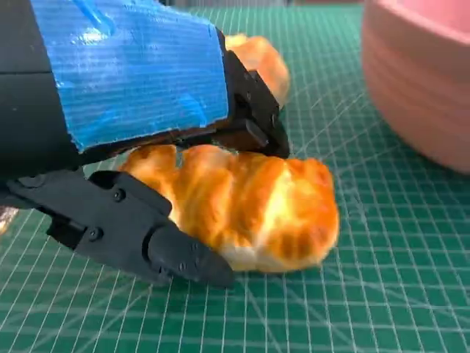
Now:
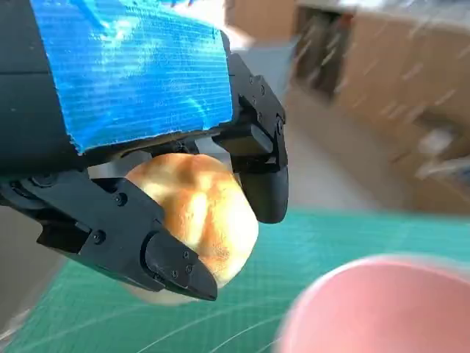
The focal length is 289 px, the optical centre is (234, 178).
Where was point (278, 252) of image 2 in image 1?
[335, 25]
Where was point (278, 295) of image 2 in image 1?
[340, 49]
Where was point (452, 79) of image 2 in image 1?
out of view
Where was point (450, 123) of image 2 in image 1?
out of view
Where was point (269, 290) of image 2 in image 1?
[330, 47]
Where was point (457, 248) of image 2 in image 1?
out of view
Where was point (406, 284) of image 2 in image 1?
out of view
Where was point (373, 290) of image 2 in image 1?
out of view
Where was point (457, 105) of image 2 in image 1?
out of view
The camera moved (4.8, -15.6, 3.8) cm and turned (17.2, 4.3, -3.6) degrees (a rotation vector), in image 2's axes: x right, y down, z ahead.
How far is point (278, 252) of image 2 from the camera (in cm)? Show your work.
In image 1: (335, 25)
Lens distortion: small
Without the rotation = (335, 25) rotated by (-17.2, -4.3, 3.6) degrees = (308, 130)
Shift in y = 130 - 252 = -122 px
Pixels from centre = 130 - 178 = -48 px
Depth = (focal length · move down - pixels from centre · move ahead) / shift = (289 · (-15.6) - (-48) · 3.8) / (-122) = (-4508.4 - (-182.4)) / (-122) = -4326 / (-122) = 35.5 cm
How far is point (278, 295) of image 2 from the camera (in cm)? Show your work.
In image 1: (340, 49)
Lens distortion: small
Without the rotation = (340, 49) rotated by (-17.2, -4.3, 3.6) degrees = (313, 150)
Shift in y = 150 - 295 = -145 px
Pixels from centre = 150 - 178 = -28 px
Depth = (focal length · move down - pixels from centre · move ahead) / shift = (289 · (-15.6) - (-28) · 3.8) / (-145) = (-4508.4 - (-106.4)) / (-145) = -4402 / (-145) = 30.4 cm
